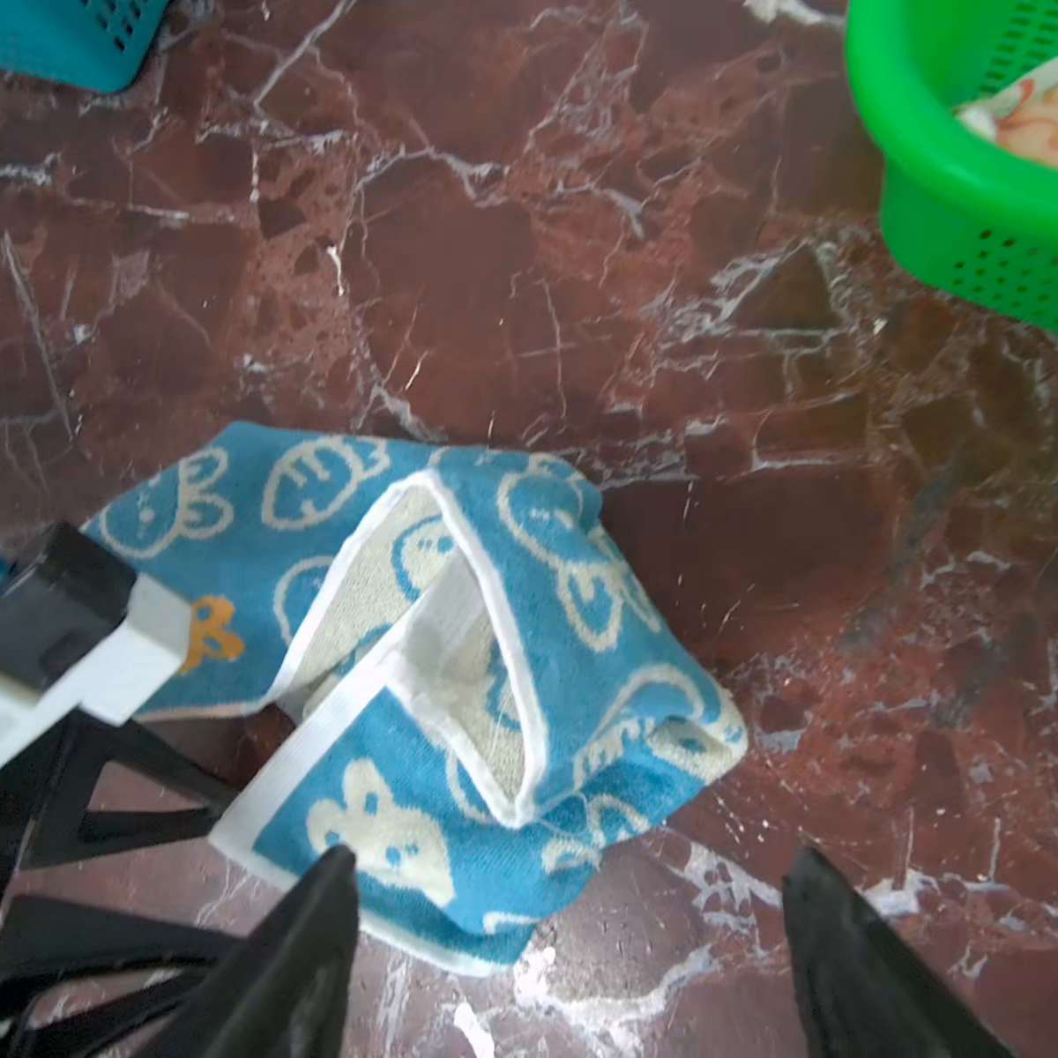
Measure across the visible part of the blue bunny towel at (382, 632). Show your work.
Physical span ≈ 22.6 cm
Edges: (251, 425), (559, 909)
Span in pixels = √((559 - 251)² + (909 - 425)²) = 574 px
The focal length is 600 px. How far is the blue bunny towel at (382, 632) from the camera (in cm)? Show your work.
Depth = focal length · physical span / span in pixels = 600 · 22.6 / 574 = 23.6 cm
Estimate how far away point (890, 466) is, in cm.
24.2
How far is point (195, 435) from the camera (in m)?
0.31
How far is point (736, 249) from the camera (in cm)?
26.9
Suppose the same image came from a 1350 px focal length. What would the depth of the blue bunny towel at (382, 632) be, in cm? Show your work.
Depth = focal length · physical span / span in pixels = 1350 · 22.6 / 574 = 53.2 cm
